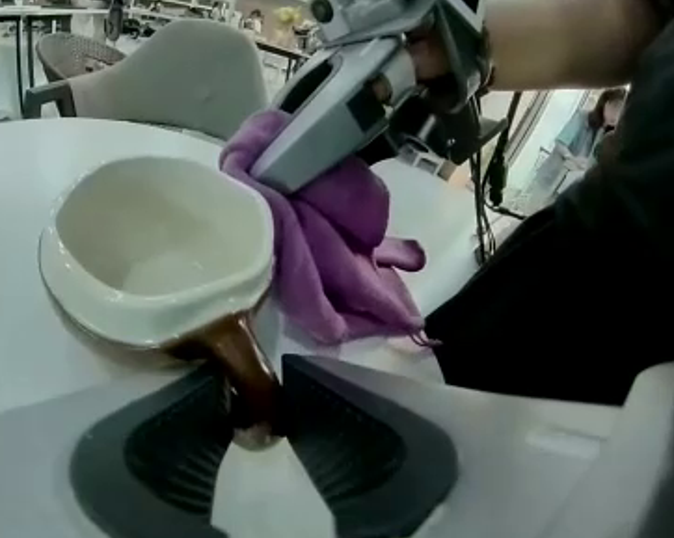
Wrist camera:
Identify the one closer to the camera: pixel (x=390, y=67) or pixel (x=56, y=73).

pixel (x=390, y=67)

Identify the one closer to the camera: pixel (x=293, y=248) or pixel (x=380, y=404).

pixel (x=380, y=404)

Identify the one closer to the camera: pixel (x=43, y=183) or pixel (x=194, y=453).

pixel (x=194, y=453)

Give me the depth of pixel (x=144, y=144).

about 21.2 cm

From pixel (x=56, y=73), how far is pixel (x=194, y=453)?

about 86.9 cm

